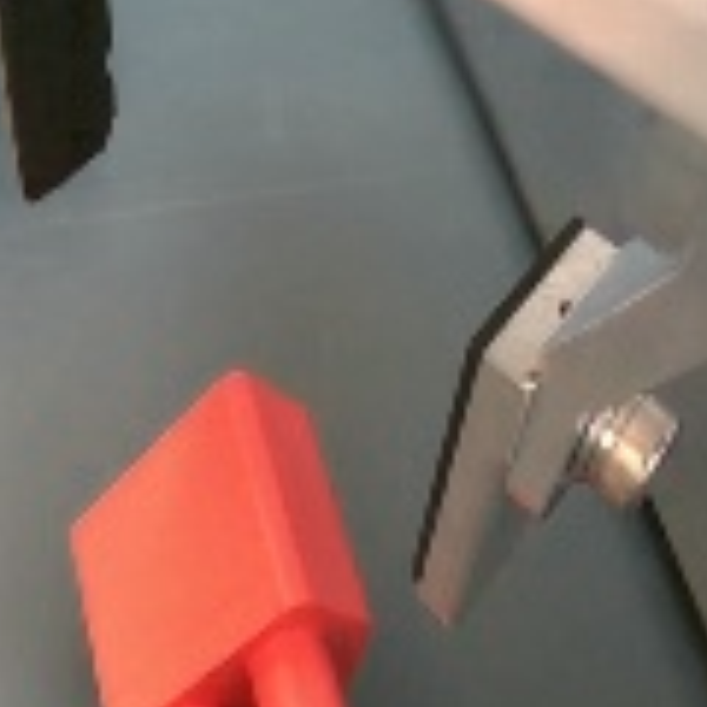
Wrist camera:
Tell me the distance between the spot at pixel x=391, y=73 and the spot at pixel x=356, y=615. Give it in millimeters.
roughly 193 mm
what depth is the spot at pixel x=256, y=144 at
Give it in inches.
roughly 12.2 in
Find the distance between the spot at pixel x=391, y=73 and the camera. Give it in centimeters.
roughly 33.9 cm
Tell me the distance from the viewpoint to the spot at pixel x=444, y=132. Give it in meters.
roughly 0.327 m
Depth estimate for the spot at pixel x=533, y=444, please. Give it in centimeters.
roughly 11.7 cm
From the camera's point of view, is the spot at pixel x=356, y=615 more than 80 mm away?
yep
